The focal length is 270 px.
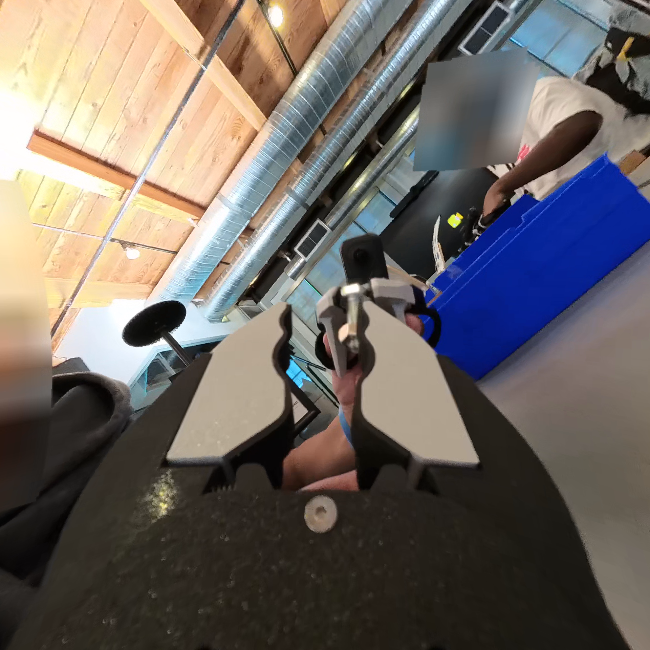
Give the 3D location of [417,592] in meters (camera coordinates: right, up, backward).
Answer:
(0.014, -0.040, -0.041)

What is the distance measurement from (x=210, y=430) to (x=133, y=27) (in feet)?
9.752

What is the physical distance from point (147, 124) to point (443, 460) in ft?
10.618

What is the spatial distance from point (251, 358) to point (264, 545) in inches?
2.11

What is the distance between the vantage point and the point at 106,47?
1.809m

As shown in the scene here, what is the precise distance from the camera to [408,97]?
4.252 meters

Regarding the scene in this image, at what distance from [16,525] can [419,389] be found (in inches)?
14.35

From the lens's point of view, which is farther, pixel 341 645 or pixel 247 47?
pixel 247 47

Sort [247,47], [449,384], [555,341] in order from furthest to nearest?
[247,47]
[555,341]
[449,384]

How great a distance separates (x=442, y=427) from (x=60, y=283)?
12.493 ft

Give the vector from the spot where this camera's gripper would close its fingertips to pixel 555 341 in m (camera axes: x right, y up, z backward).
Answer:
(0.244, -0.027, -0.145)

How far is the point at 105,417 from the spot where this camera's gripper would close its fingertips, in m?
0.347

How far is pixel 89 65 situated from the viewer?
1813 millimetres

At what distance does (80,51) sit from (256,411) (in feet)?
9.437

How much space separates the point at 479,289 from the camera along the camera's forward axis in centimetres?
34.1

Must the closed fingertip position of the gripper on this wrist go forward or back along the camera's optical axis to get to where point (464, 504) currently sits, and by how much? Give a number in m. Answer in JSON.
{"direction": "back", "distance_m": 0.089}

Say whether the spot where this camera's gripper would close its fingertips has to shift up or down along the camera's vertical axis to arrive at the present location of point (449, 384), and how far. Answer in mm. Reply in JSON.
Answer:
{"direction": "down", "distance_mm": 27}

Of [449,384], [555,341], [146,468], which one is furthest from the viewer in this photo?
[555,341]

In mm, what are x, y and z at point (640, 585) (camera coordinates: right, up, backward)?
(119, -98, -102)

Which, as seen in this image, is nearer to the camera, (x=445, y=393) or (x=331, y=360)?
(x=445, y=393)

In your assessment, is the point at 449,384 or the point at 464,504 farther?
the point at 449,384

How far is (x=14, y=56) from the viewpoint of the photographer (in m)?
1.528

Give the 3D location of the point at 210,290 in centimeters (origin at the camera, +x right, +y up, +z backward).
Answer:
(-185.8, 55.0, -440.9)

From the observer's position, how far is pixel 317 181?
11.179 ft

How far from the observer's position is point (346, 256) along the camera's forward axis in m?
0.290

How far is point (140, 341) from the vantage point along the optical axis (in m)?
1.786

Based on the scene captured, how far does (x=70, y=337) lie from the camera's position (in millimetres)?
3048
